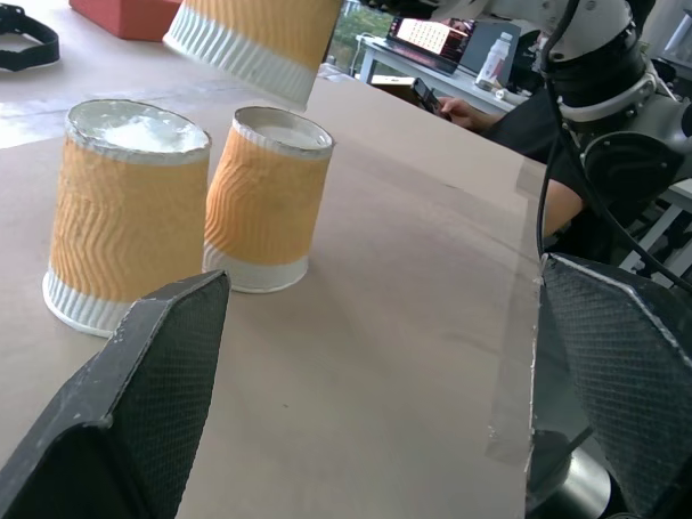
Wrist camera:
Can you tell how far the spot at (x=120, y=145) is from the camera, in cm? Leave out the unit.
17.3
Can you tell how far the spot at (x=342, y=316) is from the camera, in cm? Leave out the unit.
25.5
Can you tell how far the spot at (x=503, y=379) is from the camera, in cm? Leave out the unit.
25.9
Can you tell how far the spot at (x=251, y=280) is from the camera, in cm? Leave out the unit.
24.9
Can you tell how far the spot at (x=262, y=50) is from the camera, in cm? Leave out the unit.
21.1
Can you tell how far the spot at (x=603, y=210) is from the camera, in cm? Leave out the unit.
35.3
